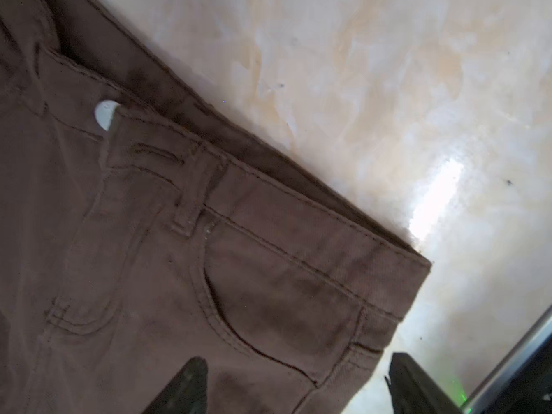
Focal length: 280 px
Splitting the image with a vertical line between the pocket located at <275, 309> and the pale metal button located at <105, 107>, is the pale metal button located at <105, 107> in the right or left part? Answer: left
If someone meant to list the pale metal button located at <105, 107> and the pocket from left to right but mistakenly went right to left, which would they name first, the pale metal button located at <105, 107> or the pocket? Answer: the pocket
